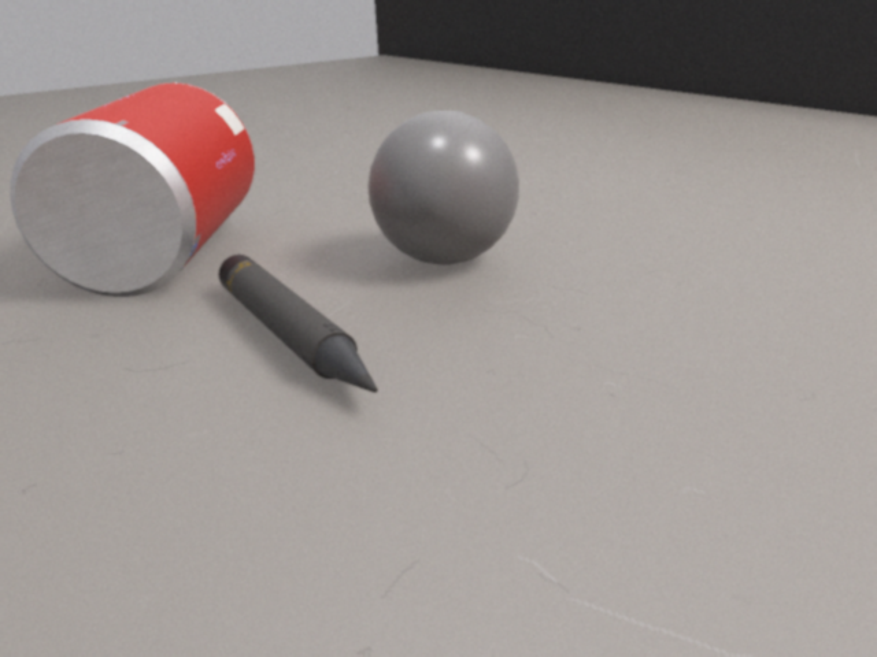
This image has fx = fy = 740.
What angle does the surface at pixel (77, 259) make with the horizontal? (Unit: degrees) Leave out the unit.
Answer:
90
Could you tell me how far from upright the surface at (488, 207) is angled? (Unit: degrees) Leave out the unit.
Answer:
1
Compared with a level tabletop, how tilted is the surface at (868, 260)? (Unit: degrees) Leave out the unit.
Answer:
0
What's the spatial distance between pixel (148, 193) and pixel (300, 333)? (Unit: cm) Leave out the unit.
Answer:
9.9
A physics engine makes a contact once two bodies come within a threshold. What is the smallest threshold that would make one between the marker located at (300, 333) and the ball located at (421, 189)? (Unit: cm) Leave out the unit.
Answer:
5.1
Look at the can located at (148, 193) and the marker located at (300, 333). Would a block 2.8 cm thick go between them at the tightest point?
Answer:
No.
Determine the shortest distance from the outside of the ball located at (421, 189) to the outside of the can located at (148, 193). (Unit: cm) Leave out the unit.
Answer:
6.7
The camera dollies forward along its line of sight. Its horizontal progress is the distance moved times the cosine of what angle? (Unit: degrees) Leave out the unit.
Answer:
26
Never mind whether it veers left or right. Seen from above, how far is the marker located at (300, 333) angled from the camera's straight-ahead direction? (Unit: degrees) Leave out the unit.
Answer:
32
